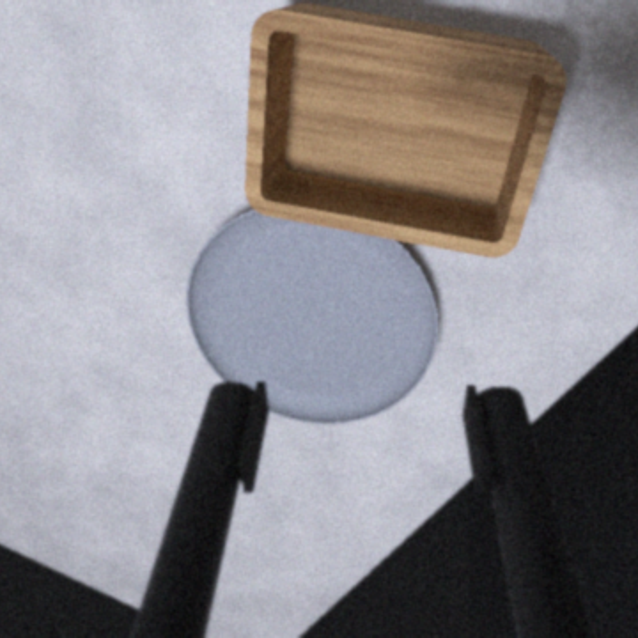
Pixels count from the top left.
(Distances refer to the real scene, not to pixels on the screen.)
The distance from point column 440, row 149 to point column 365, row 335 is 14.2 centimetres.
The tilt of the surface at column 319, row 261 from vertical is 90 degrees.
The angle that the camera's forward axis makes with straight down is 33 degrees.
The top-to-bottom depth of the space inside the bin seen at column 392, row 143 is 5.4 centimetres.
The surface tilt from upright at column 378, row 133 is 90 degrees.
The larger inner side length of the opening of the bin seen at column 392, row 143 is 13.0 centimetres.
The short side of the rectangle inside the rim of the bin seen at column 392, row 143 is 8.3 centimetres.
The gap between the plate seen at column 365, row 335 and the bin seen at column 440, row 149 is 0.6 centimetres.
